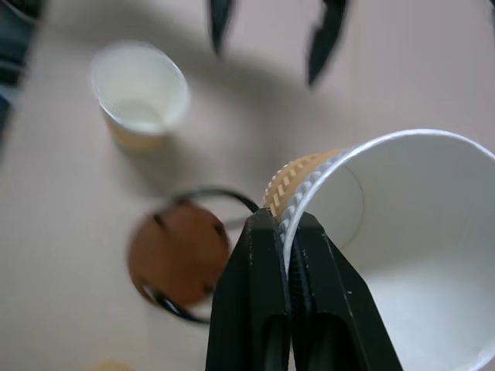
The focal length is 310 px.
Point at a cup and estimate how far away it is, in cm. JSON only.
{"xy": [141, 92], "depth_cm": 30.8}
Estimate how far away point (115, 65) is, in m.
0.26
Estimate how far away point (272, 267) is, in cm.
6.3
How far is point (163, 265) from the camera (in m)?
0.30
